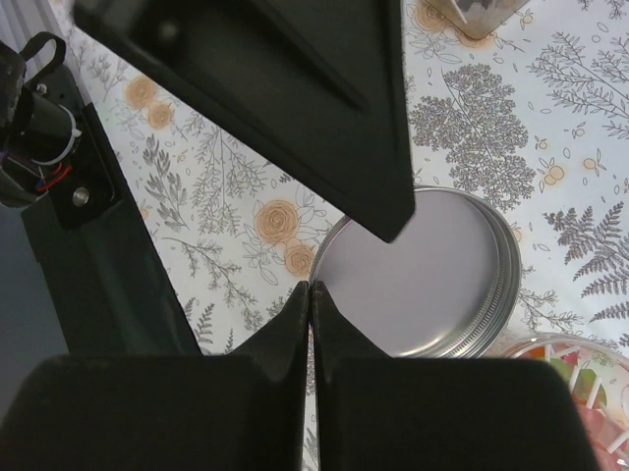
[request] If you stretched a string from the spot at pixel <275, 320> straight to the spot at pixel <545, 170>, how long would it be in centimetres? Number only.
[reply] 28.4
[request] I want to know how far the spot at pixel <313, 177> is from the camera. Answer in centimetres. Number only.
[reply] 9.4
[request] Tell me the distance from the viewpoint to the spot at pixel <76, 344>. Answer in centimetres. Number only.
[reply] 36.5
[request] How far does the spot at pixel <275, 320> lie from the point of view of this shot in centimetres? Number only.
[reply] 10.3
